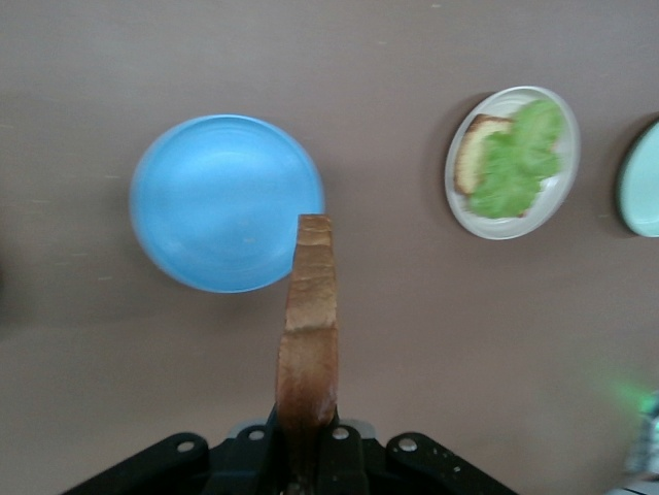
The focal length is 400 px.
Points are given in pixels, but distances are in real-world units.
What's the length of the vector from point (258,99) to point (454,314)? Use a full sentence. Measured point to point, point (258,99) and point (454,314) are 40.8 cm apart.
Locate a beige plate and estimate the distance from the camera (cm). (484,222), 54.5 cm
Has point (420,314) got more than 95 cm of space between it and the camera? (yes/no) no
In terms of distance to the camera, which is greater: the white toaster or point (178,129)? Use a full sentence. There isn't a white toaster in this view.
